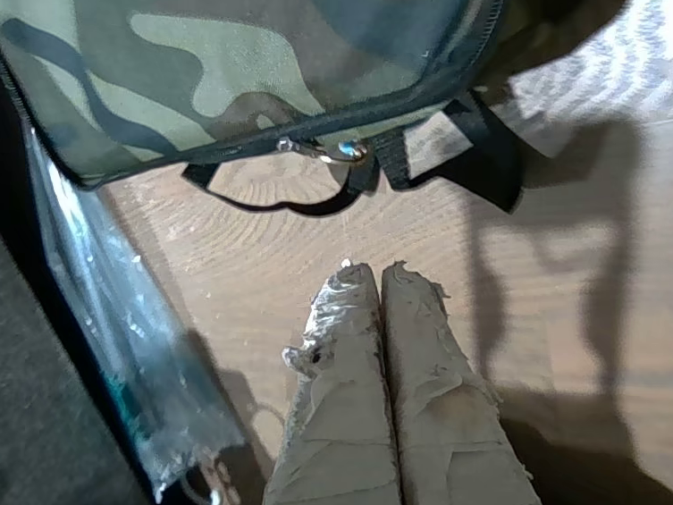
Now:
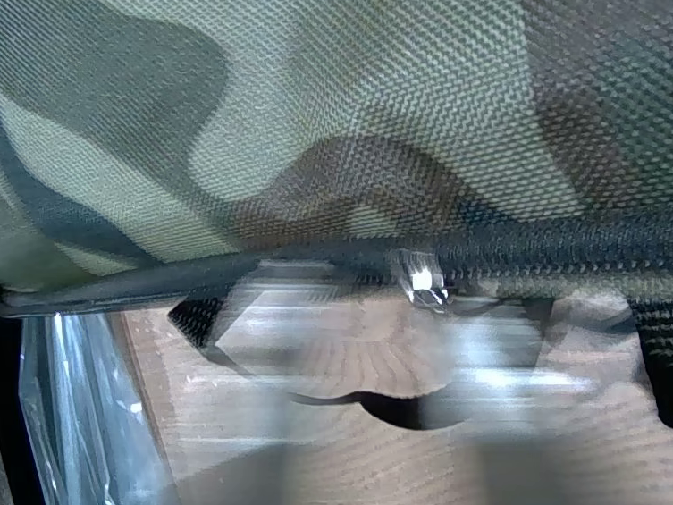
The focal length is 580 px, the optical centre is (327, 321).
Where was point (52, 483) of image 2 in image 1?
[87, 322]
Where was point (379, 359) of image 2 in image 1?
[297, 188]
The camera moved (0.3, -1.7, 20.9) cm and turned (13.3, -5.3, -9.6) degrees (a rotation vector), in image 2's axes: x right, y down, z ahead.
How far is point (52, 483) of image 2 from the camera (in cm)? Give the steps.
In image 1: (87, 322)
Lens distortion: small
With the camera's turn undone = (87, 322) rotated by (-13.3, 5.3, 9.6) degrees = (136, 421)
Disparity in x = 136 - 52 = 84 px
Pixels from centre = 136 - 327 = -191 px
Depth = (focal length * move right - pixels from centre * move ahead) / disparity = (580 * 0.3 - (-191) * 20.9) / 84 = (174 - (-3991.9)) / 84 = 4165.9 / 84 = 49.6 cm
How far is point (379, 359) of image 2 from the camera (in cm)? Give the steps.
In image 1: (297, 188)
Lens distortion: small
With the camera's turn undone = (297, 188) rotated by (-13.3, 5.3, 9.6) degrees = (362, 326)
Disparity in y = 326 - 359 = -33 px
Pixels from centre = 326 - 321 = 5 px
Depth = (focal length * move down - pixels from centre * move ahead) / disparity = (580 * (-1.7) - 5 * 20.9) / (-33) = (-986 - 104.5) / (-33) = -1090.5 / (-33) = 33.0 cm
